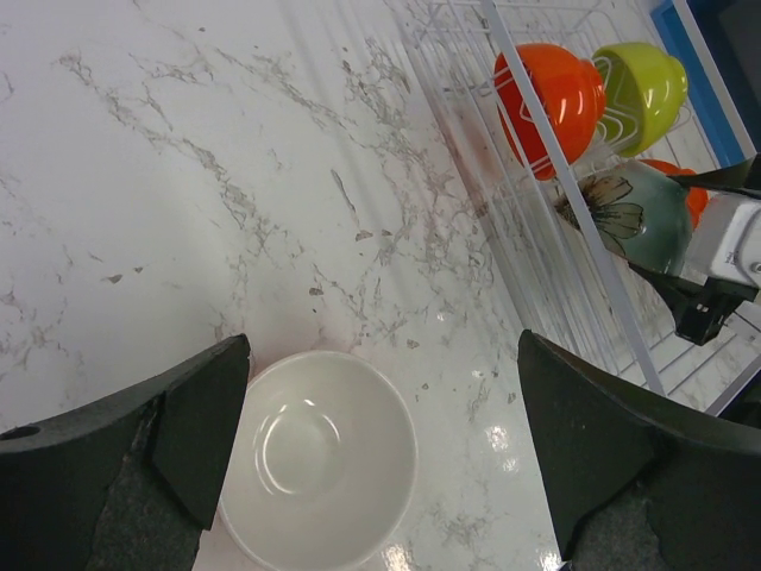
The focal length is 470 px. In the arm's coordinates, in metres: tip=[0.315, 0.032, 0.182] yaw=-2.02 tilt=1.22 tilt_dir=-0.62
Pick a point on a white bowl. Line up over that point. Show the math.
White bowl: at (324, 466)
Going straight down, the gripper lands at: (282, 385)
Error right in the image ≈ 0.040 m
Error up in the image ≈ -0.048 m
Image right, in the arm's axes = (cos(yaw), sin(yaw)) = (cos(-2.02), sin(-2.02)) = (-0.434, -0.901)
Image up, in the arm's axes = (-sin(yaw), cos(yaw)) = (0.901, -0.434)
Move = error right * image right + error up * image up = 0.040 * (-0.434, -0.901) + (-0.048) * (0.901, -0.434) = (-0.061, -0.015) m
Target = tip + move = (0.315, 0.032) + (-0.061, -0.015) = (0.254, 0.017) m
Distance to move = sqrt((-0.061)^2 + (-0.015)^2) = 0.063 m
Lined up to begin with (within 0.02 m)? 0.063 >= 0.02, so no
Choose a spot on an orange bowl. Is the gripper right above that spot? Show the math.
Orange bowl: at (566, 82)
Going straight down, the gripper lands at: (282, 385)
Error right in the image ≈ 0.180 m
Error up in the image ≈ 0.222 m
Image right, in the arm's axes = (cos(yaw), sin(yaw)) = (cos(-2.02), sin(-2.02)) = (-0.434, -0.901)
Image up, in the arm's axes = (-sin(yaw), cos(yaw)) = (0.901, -0.434)
Move = error right * image right + error up * image up = 0.180 * (-0.434, -0.901) + 0.222 * (0.901, -0.434) = (0.122, -0.259) m
Target = tip + move = (0.315, 0.032) + (0.122, -0.259) = (0.437, -0.227) m
Distance to move = sqrt(0.122^2 + (-0.259)^2) = 0.286 m
Lined up (within 0.02 m)? 0.286 >= 0.02, so no
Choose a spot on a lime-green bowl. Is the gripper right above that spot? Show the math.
Lime-green bowl: at (646, 86)
Going straight down, the gripper lands at: (282, 385)
Error right in the image ≈ 0.291 m
Error up in the image ≈ 0.268 m
Image right, in the arm's axes = (cos(yaw), sin(yaw)) = (cos(-2.02), sin(-2.02)) = (-0.434, -0.901)
Image up, in the arm's axes = (-sin(yaw), cos(yaw)) = (0.901, -0.434)
Move = error right * image right + error up * image up = 0.291 * (-0.434, -0.901) + 0.268 * (0.901, -0.434) = (0.115, -0.379) m
Target = tip + move = (0.315, 0.032) + (0.115, -0.379) = (0.430, -0.347) m
Distance to move = sqrt(0.115^2 + (-0.379)^2) = 0.396 m
Lined up (within 0.02 m)? 0.396 >= 0.02, so no
